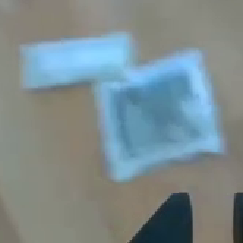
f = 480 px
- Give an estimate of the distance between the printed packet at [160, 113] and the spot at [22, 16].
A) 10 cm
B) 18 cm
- A
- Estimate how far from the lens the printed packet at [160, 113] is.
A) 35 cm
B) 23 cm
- B
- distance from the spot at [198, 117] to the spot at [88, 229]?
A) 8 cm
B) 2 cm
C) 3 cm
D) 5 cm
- A
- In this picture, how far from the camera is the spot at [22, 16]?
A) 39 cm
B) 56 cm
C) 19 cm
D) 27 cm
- D
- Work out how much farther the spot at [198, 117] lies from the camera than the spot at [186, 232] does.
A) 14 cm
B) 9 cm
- A
